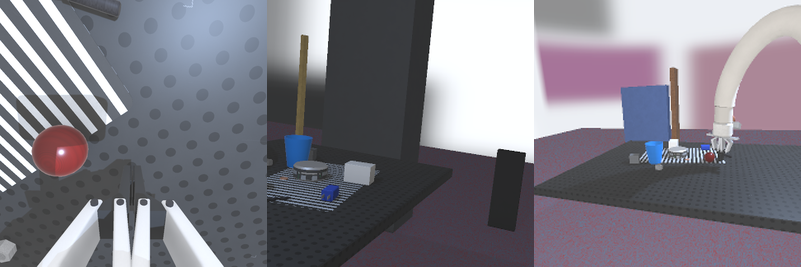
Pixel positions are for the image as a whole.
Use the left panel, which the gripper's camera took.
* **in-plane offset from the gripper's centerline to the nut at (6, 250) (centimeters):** left by 17.0 / down by 14.0
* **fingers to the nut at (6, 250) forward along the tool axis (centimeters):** 2.6
